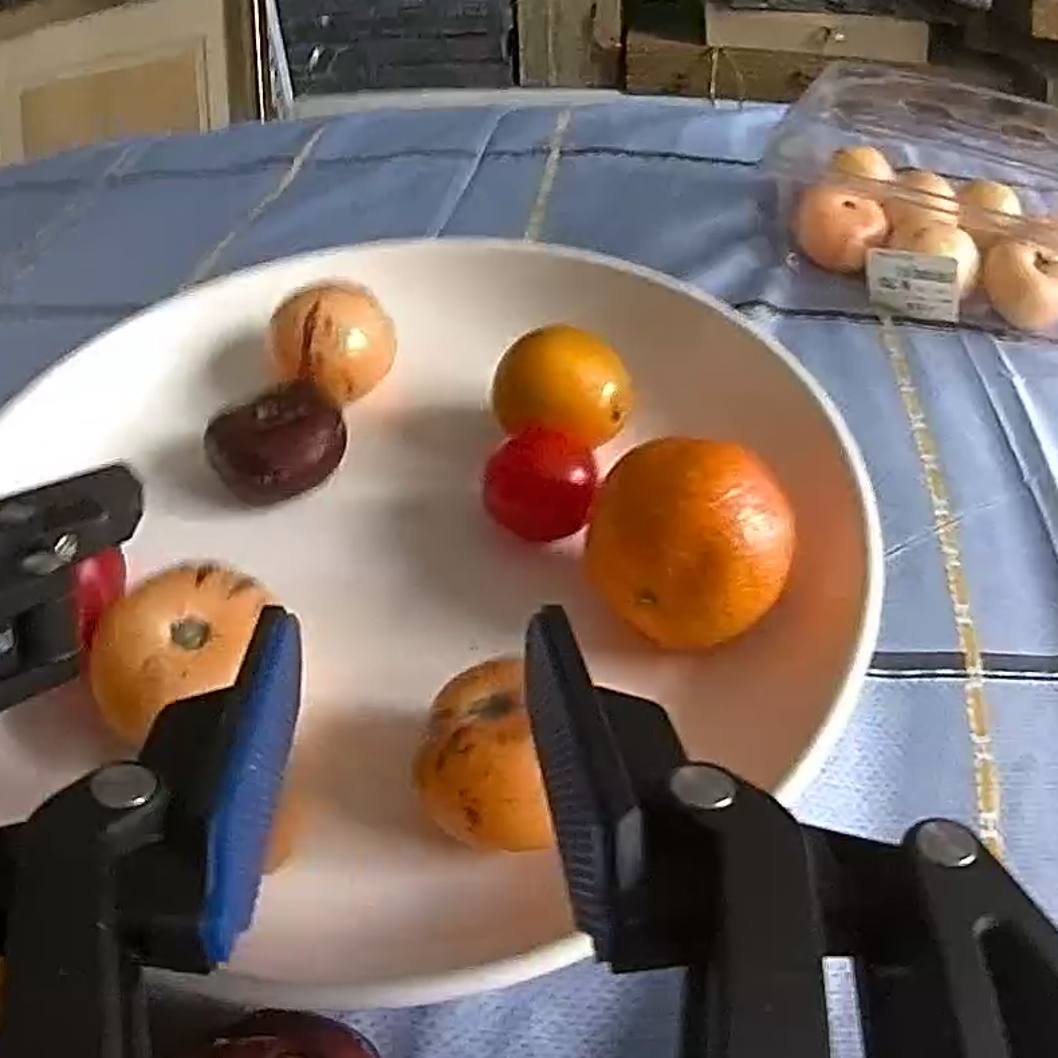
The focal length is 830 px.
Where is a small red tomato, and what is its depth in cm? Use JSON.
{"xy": [538, 480], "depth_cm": 20.7}
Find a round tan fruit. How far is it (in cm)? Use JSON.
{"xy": [1029, 280], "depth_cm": 26.0}
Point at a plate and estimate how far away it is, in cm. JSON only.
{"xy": [396, 571], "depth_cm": 22.0}
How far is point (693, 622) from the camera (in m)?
0.165
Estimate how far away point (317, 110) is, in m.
1.342
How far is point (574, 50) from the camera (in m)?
1.178
